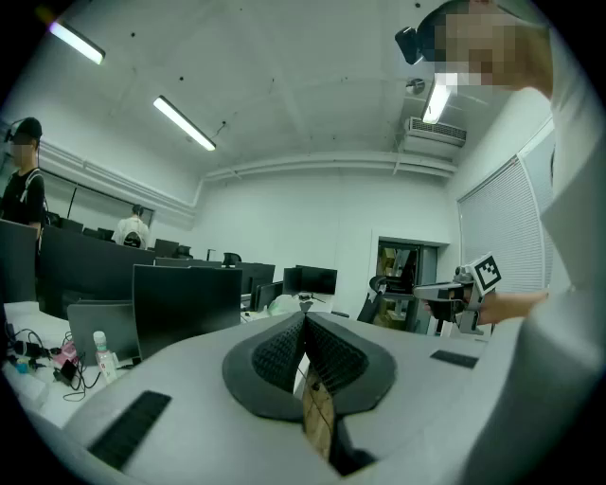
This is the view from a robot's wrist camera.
The surface at (421, 173) lies at roughly 1.93 m from the camera.
When the surface at (286, 206) and the surface at (345, 294) are compared by distance to the camera, the closer is the surface at (345, 294).
Between the surface at (402, 300) and the surface at (199, 218), the one more in the foreground is the surface at (402, 300).
Looking at the surface at (255, 212) and the surface at (225, 180), the one further back is the surface at (225, 180).
The surface at (345, 294) and the surface at (286, 206) sit about 1.76 m from each other.
